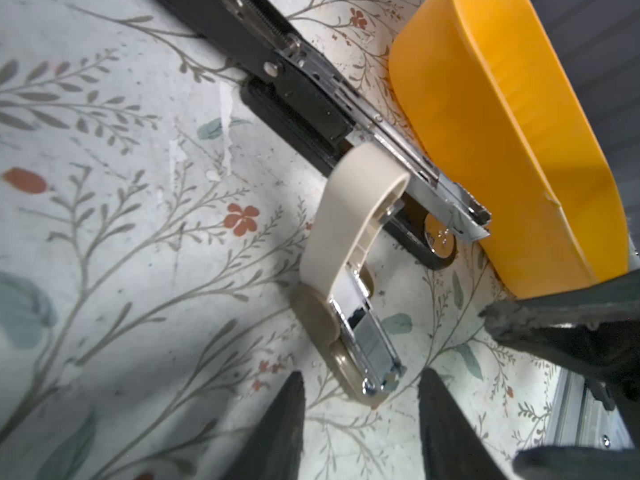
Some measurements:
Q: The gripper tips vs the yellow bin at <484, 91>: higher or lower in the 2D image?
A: lower
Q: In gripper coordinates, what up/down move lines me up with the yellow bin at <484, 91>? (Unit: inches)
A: up 2.8 inches
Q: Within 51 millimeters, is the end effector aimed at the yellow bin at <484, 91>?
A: nope
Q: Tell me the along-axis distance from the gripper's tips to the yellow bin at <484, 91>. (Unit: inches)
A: 4.4 inches
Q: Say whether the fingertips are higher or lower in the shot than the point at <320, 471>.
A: higher
